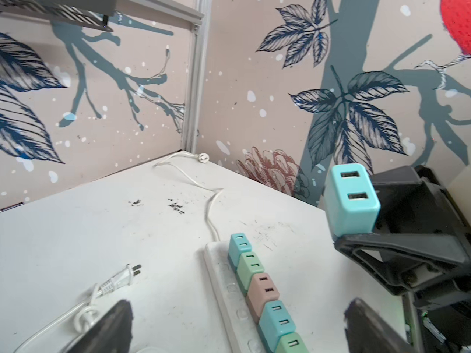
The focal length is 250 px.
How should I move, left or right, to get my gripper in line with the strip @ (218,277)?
Pretty sure it's left.
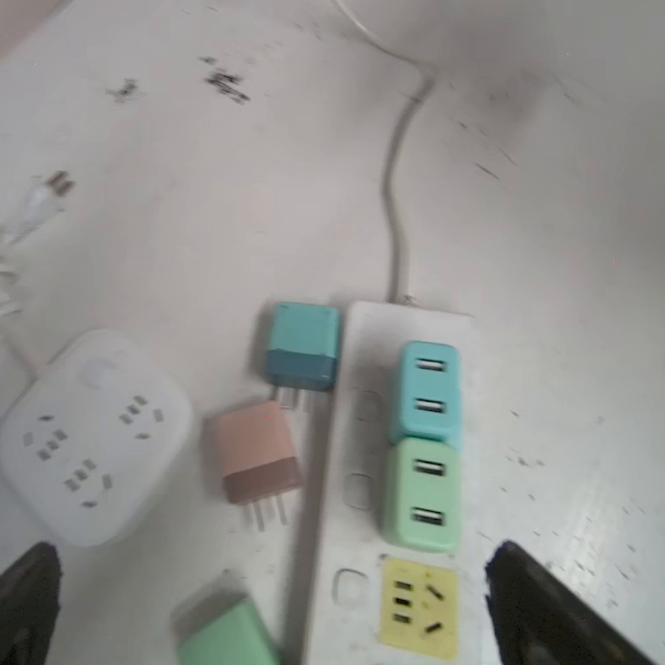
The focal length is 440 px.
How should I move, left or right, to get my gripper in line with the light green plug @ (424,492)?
Pretty sure it's right.
